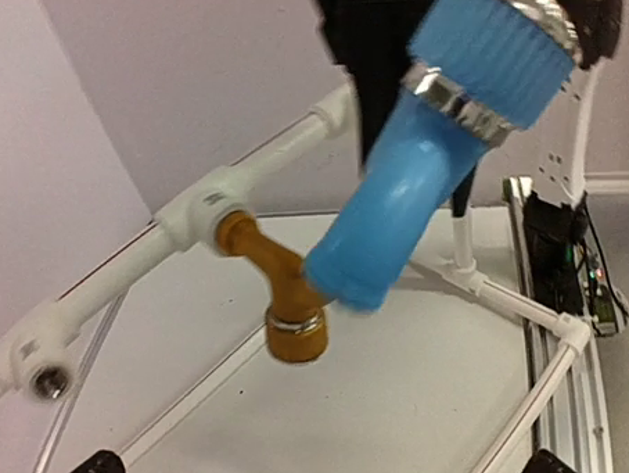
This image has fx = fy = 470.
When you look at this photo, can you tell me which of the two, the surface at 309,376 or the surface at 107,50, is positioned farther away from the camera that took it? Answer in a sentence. The surface at 107,50 sits farther back.
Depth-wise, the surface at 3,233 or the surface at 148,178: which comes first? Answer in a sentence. The closer one is the surface at 3,233.
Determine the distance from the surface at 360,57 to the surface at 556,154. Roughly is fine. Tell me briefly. roughly 42 cm
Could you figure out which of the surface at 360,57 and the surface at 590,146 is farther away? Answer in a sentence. The surface at 590,146 is farther.
